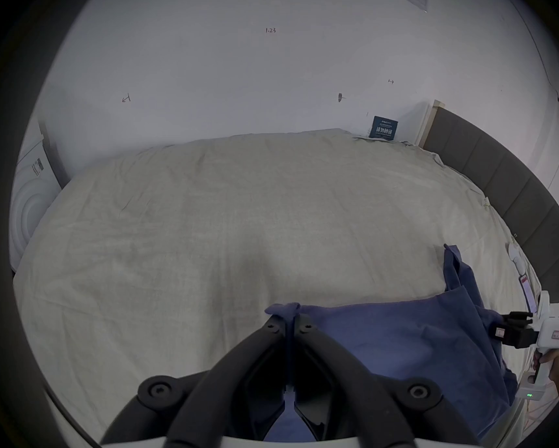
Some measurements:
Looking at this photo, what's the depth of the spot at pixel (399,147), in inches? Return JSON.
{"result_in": 30}
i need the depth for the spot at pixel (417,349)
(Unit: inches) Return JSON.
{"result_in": 7}
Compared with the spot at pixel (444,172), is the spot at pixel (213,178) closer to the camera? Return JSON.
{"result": true}
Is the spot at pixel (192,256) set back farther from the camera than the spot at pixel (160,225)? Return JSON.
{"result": false}
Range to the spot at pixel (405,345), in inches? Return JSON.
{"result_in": 7}
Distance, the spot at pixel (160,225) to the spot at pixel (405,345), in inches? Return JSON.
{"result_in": 19}
